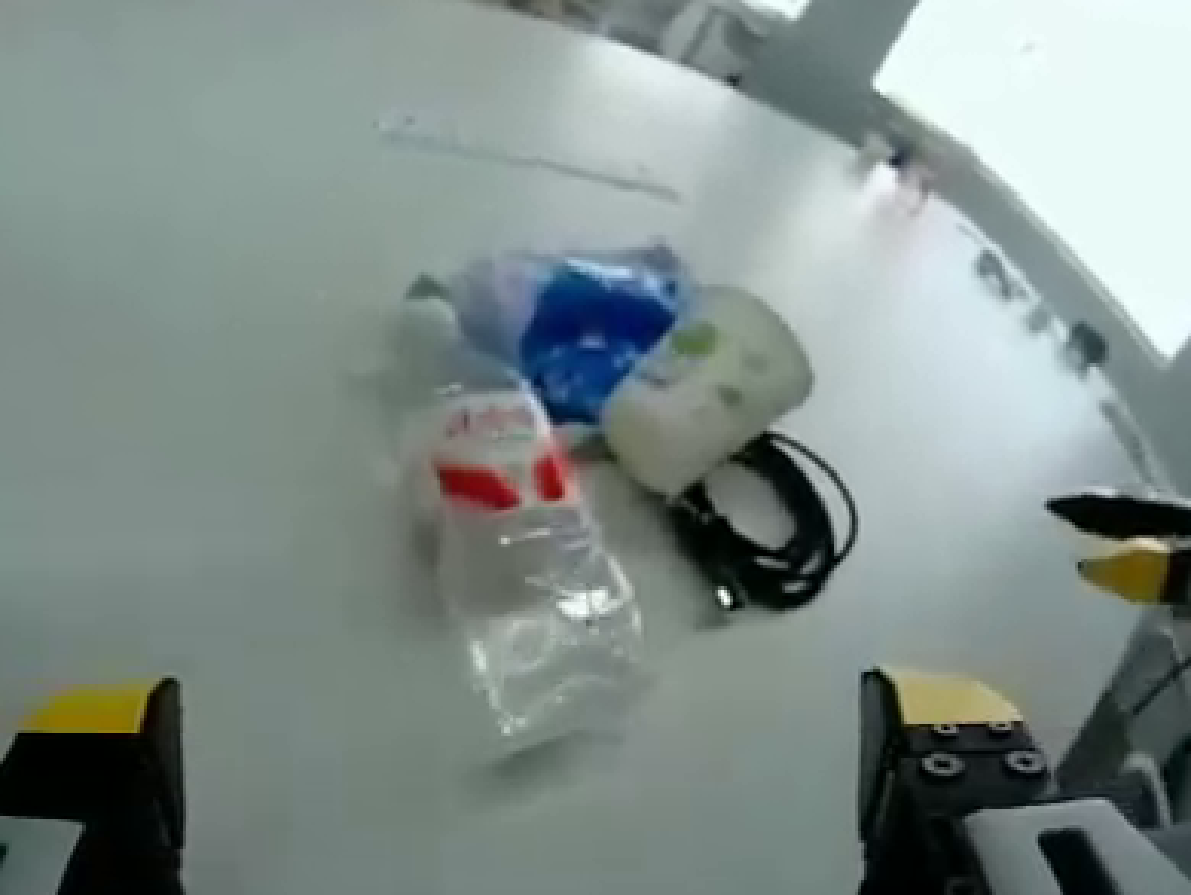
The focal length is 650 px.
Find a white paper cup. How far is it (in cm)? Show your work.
Position in the image: (706, 386)
Endpoints: (661, 340), (744, 446)
Size in pixels = √((744 - 661)² + (446 - 340)²) = 135 px
Actual size ≈ 5.8 cm
Distance from the camera = focal length × actual size / size in pixels = 650 × 5.8 / 135 = 27.9 cm
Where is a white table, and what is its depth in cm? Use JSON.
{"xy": [74, 331], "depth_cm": 24.1}
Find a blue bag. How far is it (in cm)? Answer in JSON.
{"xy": [587, 322], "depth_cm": 31.6}
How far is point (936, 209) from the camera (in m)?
1.321
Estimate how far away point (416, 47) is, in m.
0.632
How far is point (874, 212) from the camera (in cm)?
92.2
